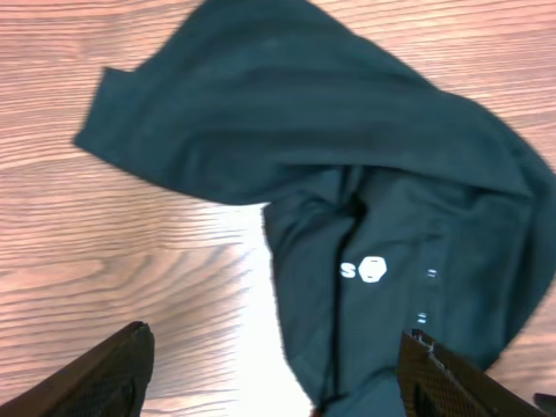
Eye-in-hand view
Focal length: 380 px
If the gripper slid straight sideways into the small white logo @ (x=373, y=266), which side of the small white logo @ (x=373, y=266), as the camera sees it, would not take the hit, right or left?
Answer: right
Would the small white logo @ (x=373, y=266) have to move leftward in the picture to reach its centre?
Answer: yes
